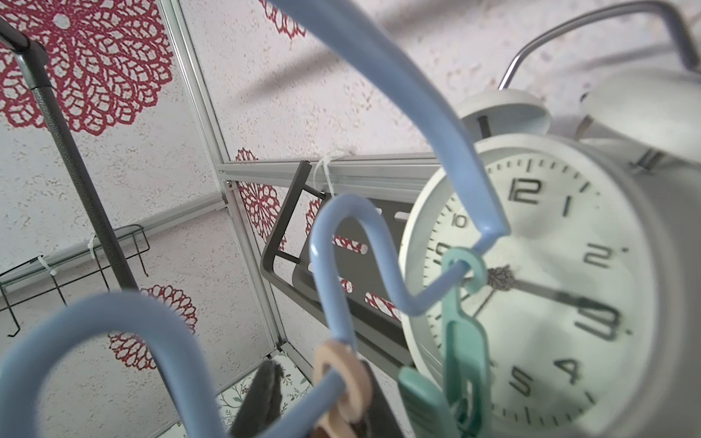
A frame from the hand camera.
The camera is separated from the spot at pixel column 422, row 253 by 6.5 inches.
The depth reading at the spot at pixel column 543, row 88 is 7.3 inches.
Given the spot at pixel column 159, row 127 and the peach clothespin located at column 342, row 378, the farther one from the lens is the spot at pixel column 159, row 127.
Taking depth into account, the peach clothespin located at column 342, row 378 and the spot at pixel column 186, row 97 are 28.3 inches apart.
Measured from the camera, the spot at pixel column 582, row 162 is 4.0 inches away.
